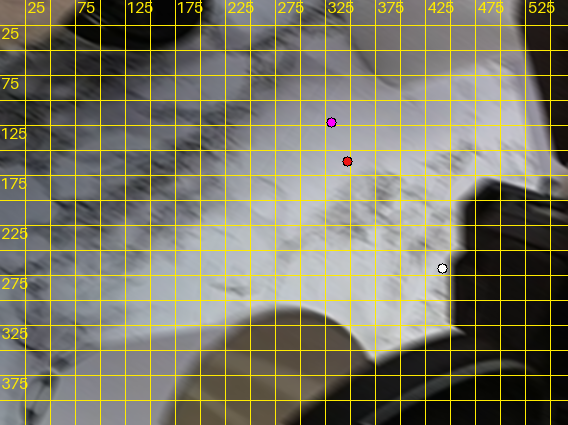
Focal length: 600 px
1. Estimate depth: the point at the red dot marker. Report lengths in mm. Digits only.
363
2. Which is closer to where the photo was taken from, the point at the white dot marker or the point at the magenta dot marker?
point at the magenta dot marker
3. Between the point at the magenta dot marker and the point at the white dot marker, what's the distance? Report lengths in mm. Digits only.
148
